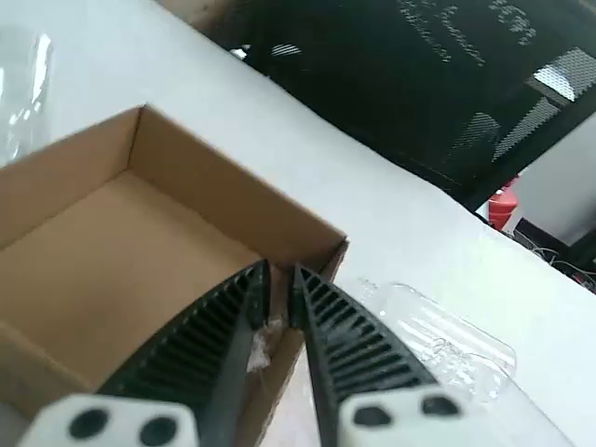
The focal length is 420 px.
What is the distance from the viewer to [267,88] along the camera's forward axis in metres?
0.466

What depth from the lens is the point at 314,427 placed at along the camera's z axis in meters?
0.236

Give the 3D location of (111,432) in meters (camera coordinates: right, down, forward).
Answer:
(-0.033, 0.035, 0.070)

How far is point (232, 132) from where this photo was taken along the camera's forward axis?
0.378 m

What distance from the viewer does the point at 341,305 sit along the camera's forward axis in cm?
11.5

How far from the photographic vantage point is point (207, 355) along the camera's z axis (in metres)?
0.095

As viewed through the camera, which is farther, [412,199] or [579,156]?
[579,156]

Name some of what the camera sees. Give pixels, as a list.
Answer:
- clear bottle [438,326]

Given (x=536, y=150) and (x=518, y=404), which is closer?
(x=518, y=404)

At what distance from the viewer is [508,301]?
407mm

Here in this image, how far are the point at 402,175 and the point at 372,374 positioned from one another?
41.6cm

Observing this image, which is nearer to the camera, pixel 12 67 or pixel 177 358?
pixel 177 358

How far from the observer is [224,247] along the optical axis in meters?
0.288

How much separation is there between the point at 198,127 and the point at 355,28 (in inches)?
10.85

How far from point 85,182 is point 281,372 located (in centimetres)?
16.3

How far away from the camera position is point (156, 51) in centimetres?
40.2

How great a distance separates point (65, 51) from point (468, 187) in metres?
0.504

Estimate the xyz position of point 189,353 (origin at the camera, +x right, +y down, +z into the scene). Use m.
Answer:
(-0.027, 0.029, 0.096)
